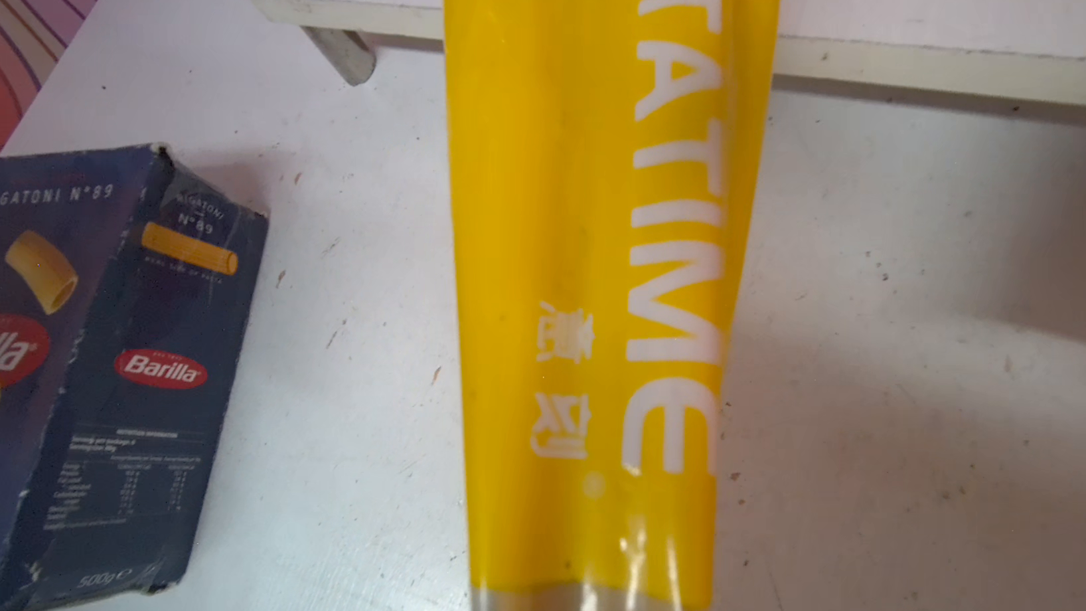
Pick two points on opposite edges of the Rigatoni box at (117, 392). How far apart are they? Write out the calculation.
Real size ≈ 19.5 cm
Edge pixels: (117, 149), (117, 592)
Size in pixels = 592 − 149 = 443 px
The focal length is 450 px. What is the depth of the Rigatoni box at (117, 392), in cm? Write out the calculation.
Depth = focal length × real size / size in pixels = 450 × 19.5 / 443 = 19.8 cm
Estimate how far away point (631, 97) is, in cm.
8.6
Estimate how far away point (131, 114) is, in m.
0.34
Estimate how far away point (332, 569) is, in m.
0.21
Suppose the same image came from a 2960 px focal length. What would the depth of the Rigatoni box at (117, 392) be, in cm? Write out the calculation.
Depth = focal length × real size / size in pixels = 2960 × 19.5 / 443 = 130.3 cm
